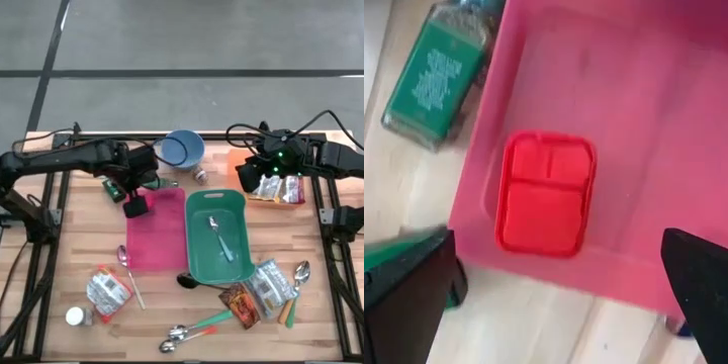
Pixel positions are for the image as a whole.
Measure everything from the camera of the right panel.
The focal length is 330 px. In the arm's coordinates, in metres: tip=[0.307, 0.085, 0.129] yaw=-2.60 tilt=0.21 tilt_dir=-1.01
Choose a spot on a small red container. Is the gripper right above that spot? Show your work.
Small red container: pixel (545, 192)
Where the gripper would land: (550, 206)
Gap right in the picture: about -0.003 m
Gap up in the picture: about 0.007 m
Picture right, in the arm's axes = (cos(yaw), sin(yaw)) = (cos(-2.60), sin(-2.60)) = (-0.857, -0.516)
Picture up, in the arm's axes = (-sin(yaw), cos(yaw)) = (0.516, -0.857)
Move = gap right * picture right + gap up * picture up = -0.003 * (-0.857, -0.516) + 0.007 * (0.516, -0.857) = (0.006, -0.004) m
New position = tip + move = (0.307, 0.085) + (0.006, -0.004) = (0.313, 0.081) m
Length of the move = sqrt(0.006^2 + (-0.004)^2) = 0.007 m
Lined up (within 0.02 m)? 0.007 < 0.02, so yes
